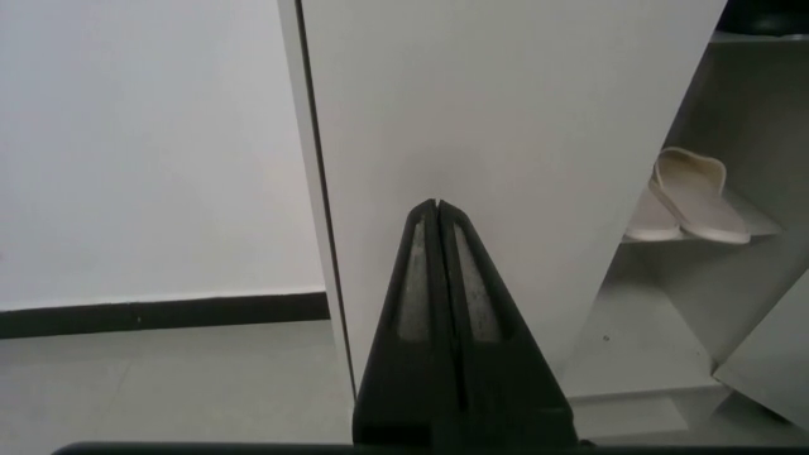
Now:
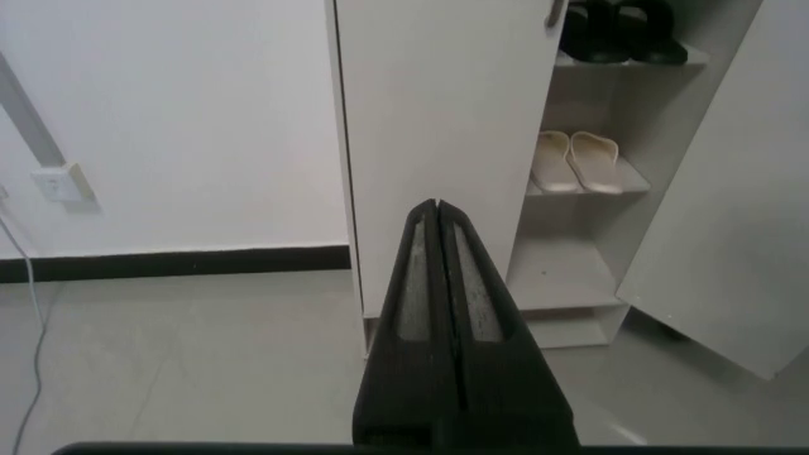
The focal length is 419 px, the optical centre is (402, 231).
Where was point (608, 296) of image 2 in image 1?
[702, 377]
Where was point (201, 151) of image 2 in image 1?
[131, 174]
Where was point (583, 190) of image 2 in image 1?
[683, 235]
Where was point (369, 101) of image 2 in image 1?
[351, 105]
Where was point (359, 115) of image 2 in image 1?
[333, 131]
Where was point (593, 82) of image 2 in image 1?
hidden
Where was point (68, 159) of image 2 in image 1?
out of view
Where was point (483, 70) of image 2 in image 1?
[569, 43]
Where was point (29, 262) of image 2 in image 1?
out of view
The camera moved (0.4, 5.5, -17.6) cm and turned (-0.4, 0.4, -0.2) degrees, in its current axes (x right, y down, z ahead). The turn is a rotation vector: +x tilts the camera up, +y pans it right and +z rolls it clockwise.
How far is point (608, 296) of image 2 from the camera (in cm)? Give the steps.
Match in image 1: (702, 377)
Lens distortion: small
With the camera's turn undone = (702, 377) rotated by (0.4, -0.4, 0.2) degrees = (696, 374)
Parallax in x = 696 − 608 = 88 px
Pixels from centre = 696 − 402 = 294 px
Depth = (focal length × move right − pixels from centre × move ahead) ÷ parallax = (419 × 0.4 − 294 × (-17.6)) ÷ 88 = (167.6 − (-5174.4)) ÷ 88 = 5342 ÷ 88 = 60.7 cm
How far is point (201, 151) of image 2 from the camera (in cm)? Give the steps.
Match in image 1: (131, 174)
Lens distortion: small
With the camera's turn undone = (131, 174) rotated by (0.4, -0.4, 0.2) degrees = (127, 170)
Parallax in x = 127 − 201 = -74 px
Pixels from centre = 127 − 402 = -275 px
Depth = (focal length × move right − pixels from centre × move ahead) ÷ parallax = (419 × 0.4 − (-275) × (-17.6)) ÷ (-74) = (167.6 − 4840) ÷ (-74) = -4672.4 ÷ (-74) = 63.1 cm
